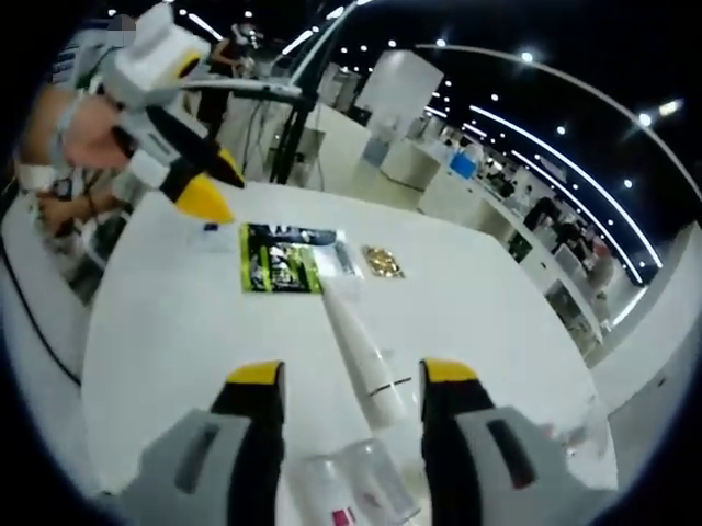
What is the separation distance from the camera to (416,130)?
11.089ft

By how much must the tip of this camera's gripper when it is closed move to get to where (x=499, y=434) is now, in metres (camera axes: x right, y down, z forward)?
(0.033, -0.004, -0.084)

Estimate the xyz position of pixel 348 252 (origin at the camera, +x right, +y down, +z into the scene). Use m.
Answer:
(-0.006, -0.016, 0.360)

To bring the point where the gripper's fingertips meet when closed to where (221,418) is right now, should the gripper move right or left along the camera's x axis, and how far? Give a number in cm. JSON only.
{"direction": "left", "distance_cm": 5.8}

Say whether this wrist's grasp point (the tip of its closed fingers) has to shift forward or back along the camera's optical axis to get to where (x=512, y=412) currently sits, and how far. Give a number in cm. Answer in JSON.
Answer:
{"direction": "back", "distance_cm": 7.7}

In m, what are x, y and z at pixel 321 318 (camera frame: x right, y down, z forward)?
(-0.033, 0.061, 0.247)

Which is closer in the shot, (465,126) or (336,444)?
(336,444)

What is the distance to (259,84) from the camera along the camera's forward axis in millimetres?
320

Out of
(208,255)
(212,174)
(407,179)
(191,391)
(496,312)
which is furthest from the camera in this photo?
(407,179)

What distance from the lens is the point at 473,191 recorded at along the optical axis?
7.141ft

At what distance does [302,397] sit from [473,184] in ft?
8.96

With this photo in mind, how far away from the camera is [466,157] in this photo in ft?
7.57

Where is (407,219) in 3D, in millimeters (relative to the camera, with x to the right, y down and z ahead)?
(144, -113, 583)

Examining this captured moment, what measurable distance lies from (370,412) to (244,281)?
0.19 metres

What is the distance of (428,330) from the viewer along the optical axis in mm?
305

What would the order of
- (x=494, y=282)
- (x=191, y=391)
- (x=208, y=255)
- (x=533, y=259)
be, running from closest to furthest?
(x=191, y=391) < (x=208, y=255) < (x=494, y=282) < (x=533, y=259)

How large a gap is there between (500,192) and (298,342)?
4.18 metres

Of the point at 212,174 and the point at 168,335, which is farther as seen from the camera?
the point at 212,174

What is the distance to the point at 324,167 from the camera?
1.87 meters

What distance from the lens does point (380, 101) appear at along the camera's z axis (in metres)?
3.09

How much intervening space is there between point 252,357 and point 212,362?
3.8 cm

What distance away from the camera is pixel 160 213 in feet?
0.78

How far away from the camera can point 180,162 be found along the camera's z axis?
0.12 metres

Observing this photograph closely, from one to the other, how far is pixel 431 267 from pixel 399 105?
3797mm

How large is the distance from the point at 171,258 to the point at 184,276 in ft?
0.11

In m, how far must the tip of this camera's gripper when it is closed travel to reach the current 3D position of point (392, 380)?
0.09

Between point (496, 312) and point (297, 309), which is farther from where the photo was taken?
point (496, 312)
